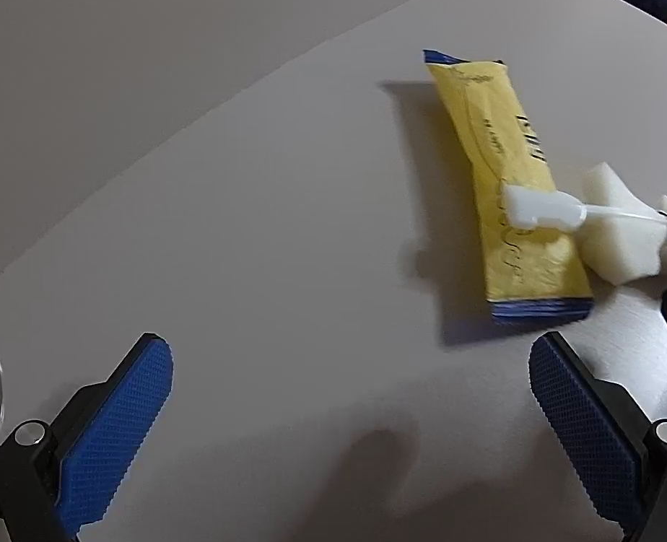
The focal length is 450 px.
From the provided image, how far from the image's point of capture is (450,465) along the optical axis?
131 mm

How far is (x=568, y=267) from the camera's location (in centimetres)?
14.9

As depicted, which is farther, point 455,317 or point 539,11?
point 539,11

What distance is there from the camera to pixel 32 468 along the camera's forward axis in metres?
0.06

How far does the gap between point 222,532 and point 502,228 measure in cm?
14.2

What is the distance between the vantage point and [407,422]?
13.9 centimetres

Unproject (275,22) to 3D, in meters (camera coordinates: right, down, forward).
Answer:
(-0.033, -0.133, 0.212)

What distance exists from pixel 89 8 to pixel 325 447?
0.594 feet

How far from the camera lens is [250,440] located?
0.448 feet

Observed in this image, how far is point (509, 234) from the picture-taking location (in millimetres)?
153

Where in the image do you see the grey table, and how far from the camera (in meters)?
(206, 199), 0.187 meters

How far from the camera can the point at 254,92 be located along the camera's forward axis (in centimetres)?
22.6

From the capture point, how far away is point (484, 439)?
5.31 inches

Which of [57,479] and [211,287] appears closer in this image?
[57,479]

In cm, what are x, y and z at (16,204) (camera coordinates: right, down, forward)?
(-13.9, -2.5, 15.7)

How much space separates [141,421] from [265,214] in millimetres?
107

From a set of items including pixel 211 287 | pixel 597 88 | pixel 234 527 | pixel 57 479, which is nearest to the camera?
pixel 57 479

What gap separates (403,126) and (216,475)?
17.6 cm
